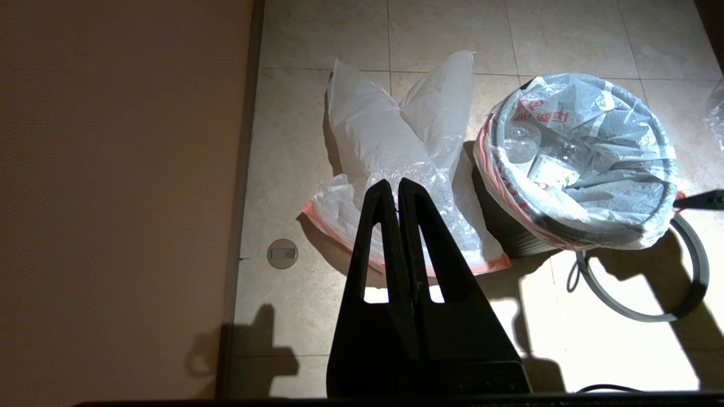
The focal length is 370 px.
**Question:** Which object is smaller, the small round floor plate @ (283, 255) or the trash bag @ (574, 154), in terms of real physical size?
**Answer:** the small round floor plate

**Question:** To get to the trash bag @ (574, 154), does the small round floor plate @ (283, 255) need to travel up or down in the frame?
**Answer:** up

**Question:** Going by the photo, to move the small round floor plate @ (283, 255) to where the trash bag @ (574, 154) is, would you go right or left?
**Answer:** right

